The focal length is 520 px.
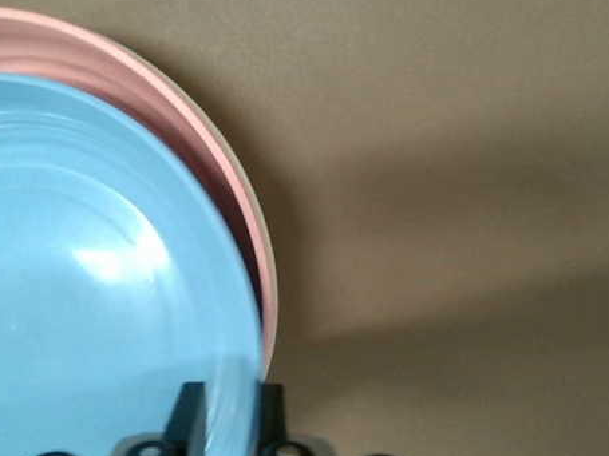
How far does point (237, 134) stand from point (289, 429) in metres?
0.13

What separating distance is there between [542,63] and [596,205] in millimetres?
52

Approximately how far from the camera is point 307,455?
11.8 centimetres

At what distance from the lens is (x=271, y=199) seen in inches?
7.92

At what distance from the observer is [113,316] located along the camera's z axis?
166 mm

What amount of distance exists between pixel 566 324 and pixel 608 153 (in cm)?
6.3

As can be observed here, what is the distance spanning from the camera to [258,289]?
159 millimetres

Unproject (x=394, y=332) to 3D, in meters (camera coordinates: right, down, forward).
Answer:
(0.035, 0.041, 0.206)

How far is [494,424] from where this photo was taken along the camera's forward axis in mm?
209

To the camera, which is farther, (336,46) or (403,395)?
(403,395)

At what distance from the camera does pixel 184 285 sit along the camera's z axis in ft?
0.52

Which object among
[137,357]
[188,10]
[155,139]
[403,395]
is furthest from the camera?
[403,395]

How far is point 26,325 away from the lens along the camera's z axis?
16.8 cm

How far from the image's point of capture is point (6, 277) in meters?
0.17

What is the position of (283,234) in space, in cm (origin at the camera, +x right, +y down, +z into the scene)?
(-0.9, 0.3, 20.3)

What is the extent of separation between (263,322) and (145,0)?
0.13 m

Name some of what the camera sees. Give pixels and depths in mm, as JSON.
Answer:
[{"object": "pink plate", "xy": [178, 106], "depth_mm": 153}]

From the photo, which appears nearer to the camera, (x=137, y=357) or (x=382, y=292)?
(x=137, y=357)
